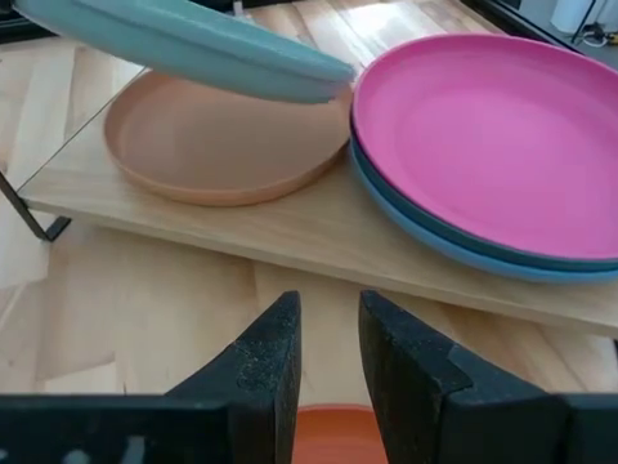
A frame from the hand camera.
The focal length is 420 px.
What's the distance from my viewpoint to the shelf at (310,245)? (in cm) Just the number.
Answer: 25.3
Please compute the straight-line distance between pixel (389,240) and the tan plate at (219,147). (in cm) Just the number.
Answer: 14.7
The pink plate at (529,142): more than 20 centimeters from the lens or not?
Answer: yes
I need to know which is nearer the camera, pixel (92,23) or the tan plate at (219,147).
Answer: pixel (92,23)
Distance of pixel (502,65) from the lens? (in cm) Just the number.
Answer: 30.2
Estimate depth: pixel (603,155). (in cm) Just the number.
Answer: 26.0
